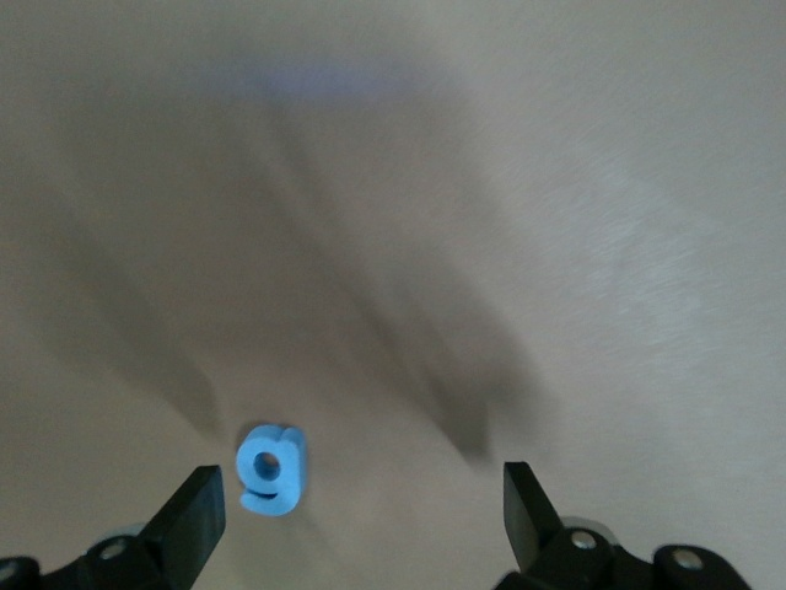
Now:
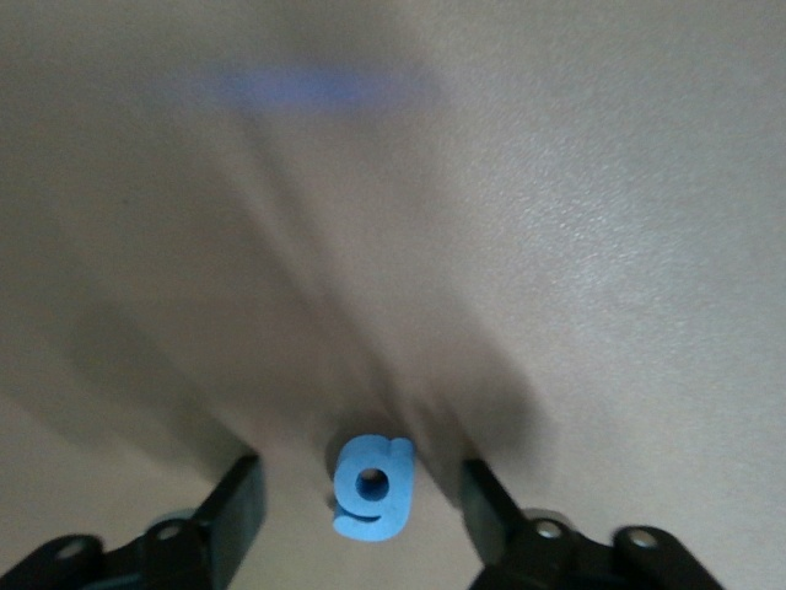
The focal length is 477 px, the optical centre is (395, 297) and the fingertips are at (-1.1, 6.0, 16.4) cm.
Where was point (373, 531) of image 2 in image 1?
[273, 507]
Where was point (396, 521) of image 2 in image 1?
[290, 499]
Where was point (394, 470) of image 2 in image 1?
[284, 455]
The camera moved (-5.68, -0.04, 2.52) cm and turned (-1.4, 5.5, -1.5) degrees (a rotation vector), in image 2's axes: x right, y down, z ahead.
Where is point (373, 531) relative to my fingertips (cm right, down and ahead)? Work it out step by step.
Same point in image 1: (273, 507)
Lens distortion: small
Corrected for the turn = (273, 507) rotated by (1.4, -5.5, 1.5) degrees = (219, 495)
Parallax in x = 219 - 373 = -154 px
Pixels from centre = 219 - 395 = -176 px
Depth = (focal length * move right - pixels from centre * move ahead) / parallax = (477 * (-5.68) - (-176) * 2.52) / (-154) = (-2709.36 - (-443.52)) / (-154) = -2265.84 / (-154) = 14.7 cm
Right of the camera = (x - centre x) * depth / focal length = (373 - 395) * 14.7 / 477 = -0.7 cm
Down from the camera = (y - centre y) * depth / focal length = (531 - 297) * 14.7 / 477 = 7.2 cm
From the fingertips = (right, down, depth) - fingertips = (-0.7, 7.2, 14.7) - (-1.1, 6.0, 16.4) = (0.4, 1.2, -1.7) cm
Would the fingertips close on that exact spot? maybe
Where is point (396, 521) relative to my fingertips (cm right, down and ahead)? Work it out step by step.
Same point in image 1: (290, 499)
Lens distortion: small
Corrected for the turn = (290, 499) rotated by (1.4, -5.5, 1.5) degrees = (237, 487)
Parallax in x = 237 - 396 = -159 px
Pixels from centre = 237 - 395 = -158 px
Depth = (focal length * move right - pixels from centre * move ahead) / parallax = (477 * (-5.68) - (-158) * 2.52) / (-159) = (-2709.36 - (-398.16)) / (-159) = -2311.2 / (-159) = 14.5 cm
Right of the camera = (x - centre x) * depth / focal length = (396 - 395) * 14.5 / 477 = 0.0 cm
Down from the camera = (y - centre y) * depth / focal length = (521 - 297) * 14.5 / 477 = 6.8 cm
From the fingertips = (right, down, depth) - fingertips = (0.0, 6.8, 14.5) - (-1.1, 6.0, 16.4) = (1.1, 0.8, -1.9) cm
Would the fingertips close on that exact spot? yes
